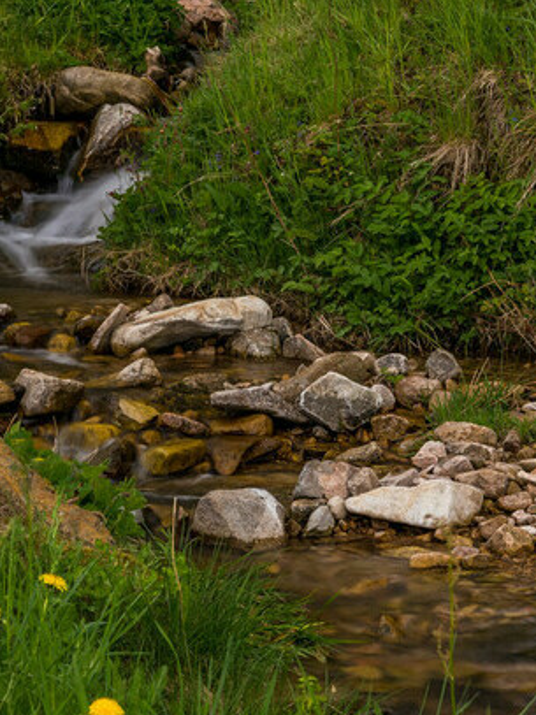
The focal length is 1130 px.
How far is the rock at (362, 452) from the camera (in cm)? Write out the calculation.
Edge pixels: (336, 460), (380, 446)
Physical span: about 22.7 cm
Span in the image = sqrt((380 - 336)^2 + (460 - 446)^2) = 46 px
Distance from the camera = focal length * physical span / span in the image = 1130 * 22.7 / 46 = 557.6 cm
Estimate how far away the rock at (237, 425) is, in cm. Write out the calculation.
Edge pixels: (208, 425), (273, 425)
Physical span: about 33.8 cm
Span in the image = 273 - 208 = 65 px
Distance from the camera = focal length * physical span / span in the image = 1130 * 33.8 / 65 = 587.6 cm
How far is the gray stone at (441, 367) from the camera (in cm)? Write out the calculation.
Edge pixels: (424, 366), (461, 366)
Physical span: about 21.0 cm
Span in the image = 461 - 424 = 37 px
Distance from the camera = focal length * physical span / span in the image = 1130 * 21.0 / 37 = 641.4 cm
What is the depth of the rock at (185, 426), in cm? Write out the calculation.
Edge pixels: (158, 416), (207, 433)
Physical span: about 27.0 cm
Span in the image = sqrt((207 - 158)^2 + (433 - 416)^2) = 52 px
Distance from the camera = focal length * physical span / span in the image = 1130 * 27.0 / 52 = 586.7 cm
